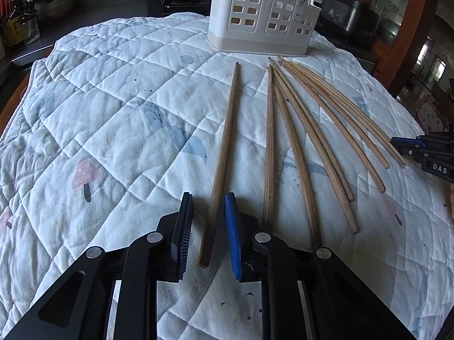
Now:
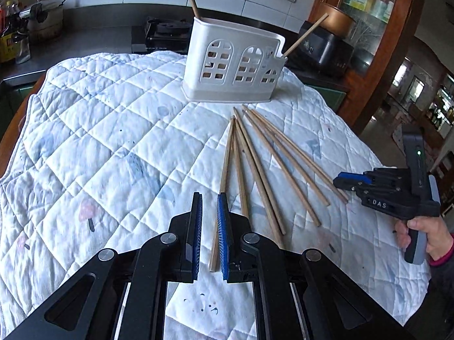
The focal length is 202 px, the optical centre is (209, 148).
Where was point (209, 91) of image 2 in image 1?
[239, 40]
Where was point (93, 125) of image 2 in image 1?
[102, 79]
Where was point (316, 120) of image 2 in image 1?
[355, 79]
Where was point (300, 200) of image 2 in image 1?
[360, 160]
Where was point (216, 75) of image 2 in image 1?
[246, 21]
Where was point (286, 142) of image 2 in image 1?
[333, 95]
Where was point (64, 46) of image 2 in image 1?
[76, 22]
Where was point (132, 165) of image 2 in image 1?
[149, 113]
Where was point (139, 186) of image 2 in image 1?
[156, 138]
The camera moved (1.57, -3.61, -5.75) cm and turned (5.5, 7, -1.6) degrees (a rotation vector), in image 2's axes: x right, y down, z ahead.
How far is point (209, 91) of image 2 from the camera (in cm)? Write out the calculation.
Same point in image 1: (239, 40)
Lens distortion: too large to triangulate
Depth ≈ 35.2 cm
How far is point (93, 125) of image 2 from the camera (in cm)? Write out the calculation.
Same point in image 1: (102, 79)
Lens distortion: too large to triangulate
Depth ≈ 26.0 cm
